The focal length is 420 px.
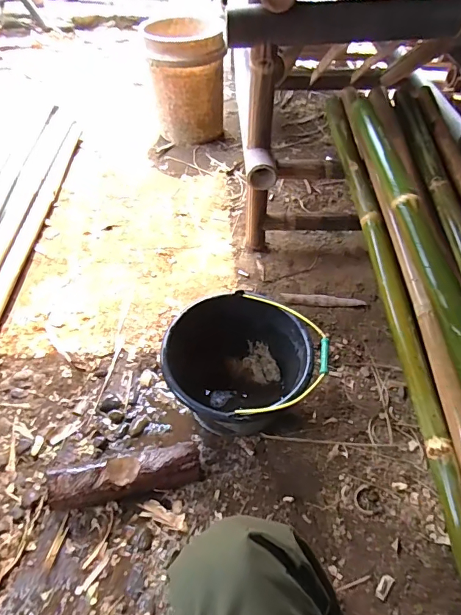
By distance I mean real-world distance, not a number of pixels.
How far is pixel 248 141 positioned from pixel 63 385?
705mm

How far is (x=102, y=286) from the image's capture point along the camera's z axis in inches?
45.12

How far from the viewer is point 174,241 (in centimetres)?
127.5

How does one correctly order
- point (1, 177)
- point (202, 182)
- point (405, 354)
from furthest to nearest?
1. point (202, 182)
2. point (1, 177)
3. point (405, 354)

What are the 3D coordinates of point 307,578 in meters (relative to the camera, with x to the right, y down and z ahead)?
(0.069, 0.241, 0.377)

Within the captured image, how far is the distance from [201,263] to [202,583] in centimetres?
93.8

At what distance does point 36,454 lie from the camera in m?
0.845

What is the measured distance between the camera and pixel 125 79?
2.072 metres

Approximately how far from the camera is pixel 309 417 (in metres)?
0.910

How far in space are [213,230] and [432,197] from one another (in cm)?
63.3

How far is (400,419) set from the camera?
0.920 m

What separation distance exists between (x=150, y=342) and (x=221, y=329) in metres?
0.220

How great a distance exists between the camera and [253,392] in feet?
3.062

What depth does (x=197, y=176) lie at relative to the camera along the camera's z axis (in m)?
1.483

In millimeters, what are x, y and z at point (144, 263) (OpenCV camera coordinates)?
(-244, -126, 1208)

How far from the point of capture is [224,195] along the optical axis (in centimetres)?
141.7

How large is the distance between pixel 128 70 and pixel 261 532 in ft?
7.652

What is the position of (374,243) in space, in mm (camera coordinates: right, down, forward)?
(299, -134, 882)

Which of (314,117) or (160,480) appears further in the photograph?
(314,117)

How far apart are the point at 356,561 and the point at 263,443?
261 mm

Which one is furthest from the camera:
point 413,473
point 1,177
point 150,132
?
point 150,132

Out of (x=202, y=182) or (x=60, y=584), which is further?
(x=202, y=182)

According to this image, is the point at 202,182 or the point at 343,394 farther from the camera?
the point at 202,182
